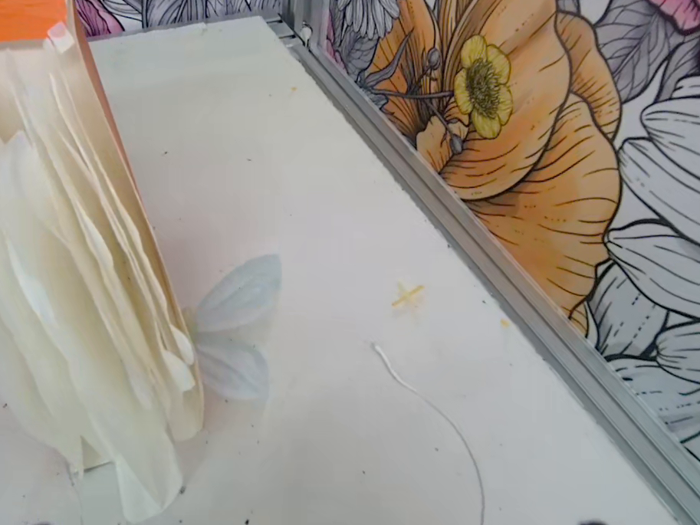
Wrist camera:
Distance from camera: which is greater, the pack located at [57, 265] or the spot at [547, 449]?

The spot at [547, 449]

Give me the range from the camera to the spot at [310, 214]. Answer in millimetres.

324 mm

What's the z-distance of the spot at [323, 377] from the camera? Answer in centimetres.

25.5 cm

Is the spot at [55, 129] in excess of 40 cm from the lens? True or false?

False

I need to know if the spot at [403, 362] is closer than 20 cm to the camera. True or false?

False

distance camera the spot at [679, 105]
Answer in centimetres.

26.3 cm

